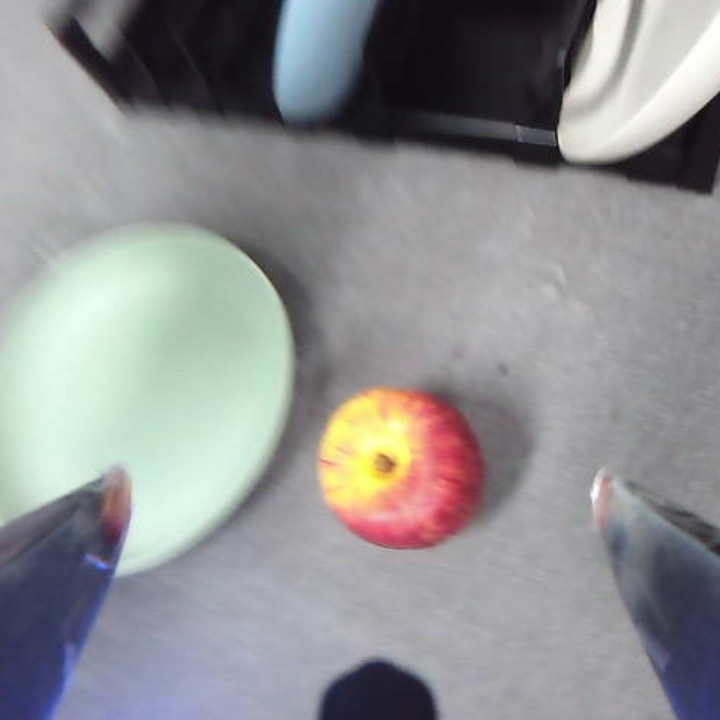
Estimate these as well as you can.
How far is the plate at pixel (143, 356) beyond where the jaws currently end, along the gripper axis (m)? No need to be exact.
approx. 0.26 metres
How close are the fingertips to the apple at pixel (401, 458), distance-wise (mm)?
approx. 143 millimetres
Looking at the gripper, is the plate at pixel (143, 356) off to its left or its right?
left
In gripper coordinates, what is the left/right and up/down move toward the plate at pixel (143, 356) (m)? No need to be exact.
left: 0.13 metres, down: 0.07 metres
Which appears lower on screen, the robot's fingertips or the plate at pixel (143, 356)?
the robot's fingertips
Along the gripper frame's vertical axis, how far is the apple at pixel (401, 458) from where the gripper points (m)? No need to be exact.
down: 0.07 metres
